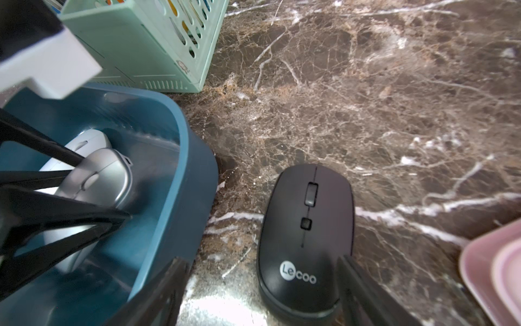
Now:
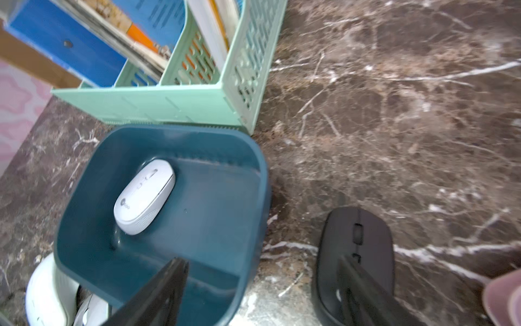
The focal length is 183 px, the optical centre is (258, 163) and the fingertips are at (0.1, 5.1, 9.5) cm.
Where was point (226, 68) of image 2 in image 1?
out of view
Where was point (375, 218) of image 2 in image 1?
[336, 175]
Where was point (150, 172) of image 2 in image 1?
[77, 143]
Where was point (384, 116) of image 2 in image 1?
[353, 57]
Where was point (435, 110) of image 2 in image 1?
[412, 46]
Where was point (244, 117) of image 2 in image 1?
[184, 64]
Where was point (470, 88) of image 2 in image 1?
[453, 17]
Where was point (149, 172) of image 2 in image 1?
[76, 144]
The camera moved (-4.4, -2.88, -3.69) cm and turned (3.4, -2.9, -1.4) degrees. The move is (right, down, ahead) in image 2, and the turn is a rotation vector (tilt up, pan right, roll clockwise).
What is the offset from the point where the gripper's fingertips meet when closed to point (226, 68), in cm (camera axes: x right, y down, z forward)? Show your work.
Same point in image 1: out of view, so can't triangulate
Estimated depth ≈ 17.8 cm
Right of the camera ≈ -3.1 cm
Down from the camera ≈ -8.6 cm
Offset = (right, down, depth) − fingertips = (-3.1, -8.6, 17.8) − (0.1, 5.1, 9.5) = (-3.2, -13.7, 8.3) cm
Between the fingers? no
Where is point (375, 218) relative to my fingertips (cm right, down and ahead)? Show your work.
Same point in image 1: (336, 175)
Lens distortion: small, but non-square pixels can throw off triangulation
Estimated depth ≈ 16.2 cm
Right of the camera ≈ 10.4 cm
Down from the camera ≈ 4.5 cm
Offset = (right, down, depth) − fingertips = (10.4, 4.5, 16.2) − (0.1, 5.1, 9.5) = (10.3, -0.6, 6.7) cm
Between the fingers? no
